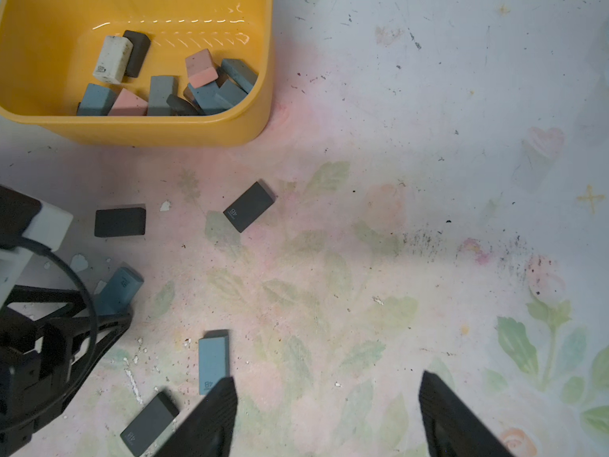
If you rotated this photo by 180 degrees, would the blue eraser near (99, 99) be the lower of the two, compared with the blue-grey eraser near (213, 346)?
yes
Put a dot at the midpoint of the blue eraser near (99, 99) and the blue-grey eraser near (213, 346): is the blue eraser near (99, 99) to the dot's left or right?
left
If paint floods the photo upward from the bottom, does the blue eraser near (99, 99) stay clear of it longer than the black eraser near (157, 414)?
yes
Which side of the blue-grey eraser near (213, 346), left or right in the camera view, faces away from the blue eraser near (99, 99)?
right
